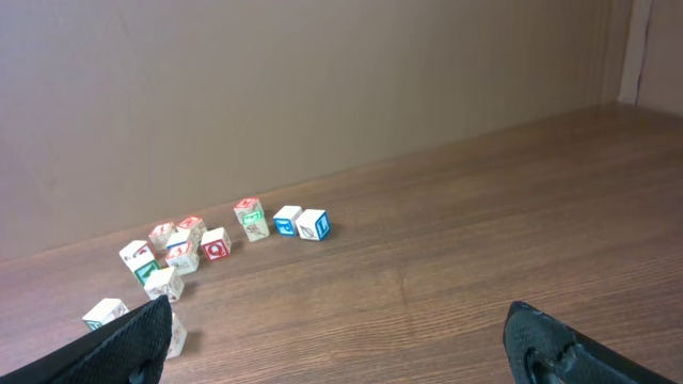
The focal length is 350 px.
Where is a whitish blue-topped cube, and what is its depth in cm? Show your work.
Location: (285, 218)
Edges: (288, 206), (288, 236)
Size in pixels = 236 − 206 = 30 px
Actual size ≈ 4.2 cm
Depth = focal length × actual size / size in pixels = 350 × 4.2 / 30 = 49.0 cm
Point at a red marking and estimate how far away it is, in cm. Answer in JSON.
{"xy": [188, 223], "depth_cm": 52.7}
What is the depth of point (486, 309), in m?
0.299
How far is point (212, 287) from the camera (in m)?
0.421
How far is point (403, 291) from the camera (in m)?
0.341
